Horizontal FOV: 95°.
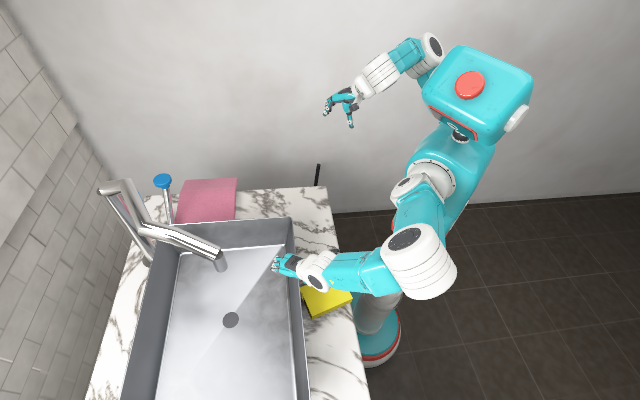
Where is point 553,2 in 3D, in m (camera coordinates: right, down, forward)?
(0.955, -0.808, 1.209)

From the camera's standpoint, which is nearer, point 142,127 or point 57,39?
point 57,39

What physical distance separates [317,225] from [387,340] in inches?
31.23

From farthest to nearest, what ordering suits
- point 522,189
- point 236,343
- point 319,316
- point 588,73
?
point 522,189
point 588,73
point 319,316
point 236,343

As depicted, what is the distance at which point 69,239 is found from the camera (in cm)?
123.8

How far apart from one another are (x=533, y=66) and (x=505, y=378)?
157.4 centimetres

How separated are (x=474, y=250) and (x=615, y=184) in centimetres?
144.3

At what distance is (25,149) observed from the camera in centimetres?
101.7

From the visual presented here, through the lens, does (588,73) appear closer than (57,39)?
No

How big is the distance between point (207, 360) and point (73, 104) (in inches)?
47.96

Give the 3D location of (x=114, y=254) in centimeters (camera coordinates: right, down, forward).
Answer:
(-109.1, 28.9, 156.9)

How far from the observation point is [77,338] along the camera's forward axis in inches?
49.15

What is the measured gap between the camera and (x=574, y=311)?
1794 millimetres

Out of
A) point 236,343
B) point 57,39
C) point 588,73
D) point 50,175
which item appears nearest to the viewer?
point 236,343

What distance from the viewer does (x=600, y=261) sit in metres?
2.041

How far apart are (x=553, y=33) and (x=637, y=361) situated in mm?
1812

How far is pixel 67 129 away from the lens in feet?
4.044

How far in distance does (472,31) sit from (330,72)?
0.621 m

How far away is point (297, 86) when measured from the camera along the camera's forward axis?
1.333 metres

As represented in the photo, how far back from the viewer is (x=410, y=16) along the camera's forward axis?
46.15 inches

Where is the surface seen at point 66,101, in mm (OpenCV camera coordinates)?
(-1061, -412, 1237)

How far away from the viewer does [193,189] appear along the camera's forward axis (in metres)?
1.088

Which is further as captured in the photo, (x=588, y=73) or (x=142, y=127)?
(x=588, y=73)
